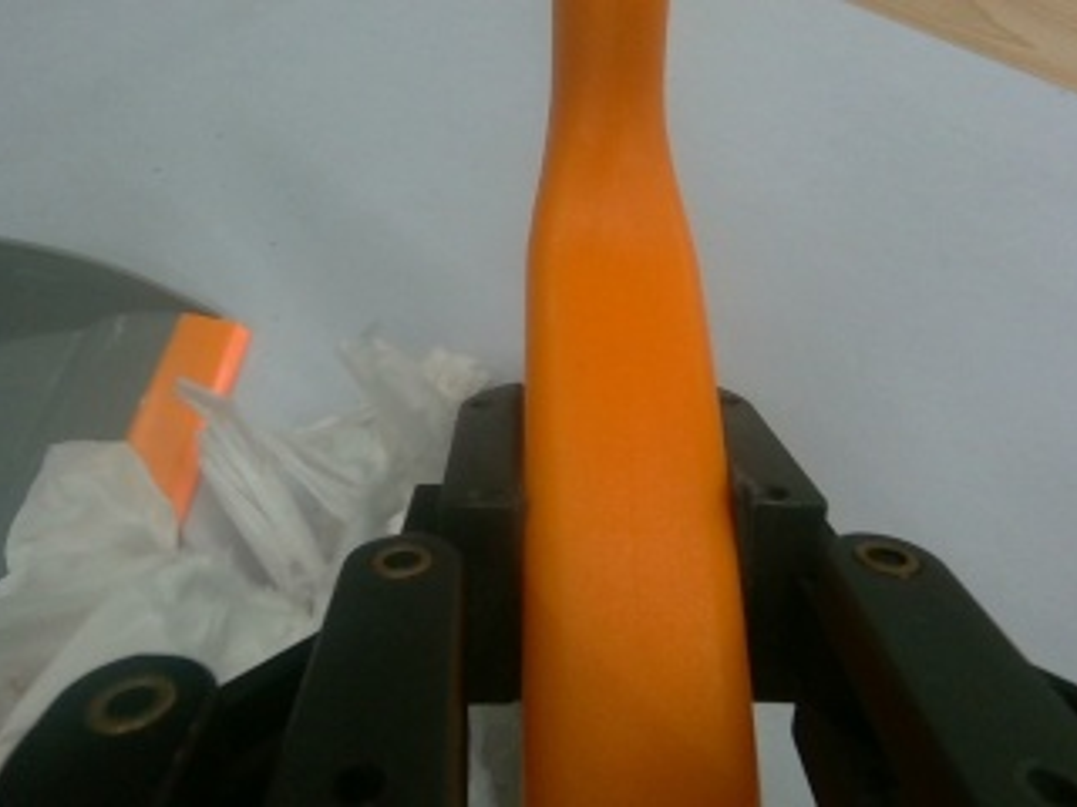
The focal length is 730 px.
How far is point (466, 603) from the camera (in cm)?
7.1
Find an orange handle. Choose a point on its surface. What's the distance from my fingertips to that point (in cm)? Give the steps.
Where the fingertips would meet: at (591, 445), depth ≈ 11.2 cm
Orange handle: at (637, 657), depth ≈ 7.1 cm
Ahead = object depth − fingertip depth = 7.1 − 11.2 = -4.1 cm
Right of the fingertips ≈ 0.1 cm
Down from the fingertips ≈ 1.8 cm
Total distance = √(ahead² + right² + down²) = √((-4.1)² + 0.1² + 1.8²) = 4.5 cm
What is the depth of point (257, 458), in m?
0.168
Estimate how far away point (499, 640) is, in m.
0.078
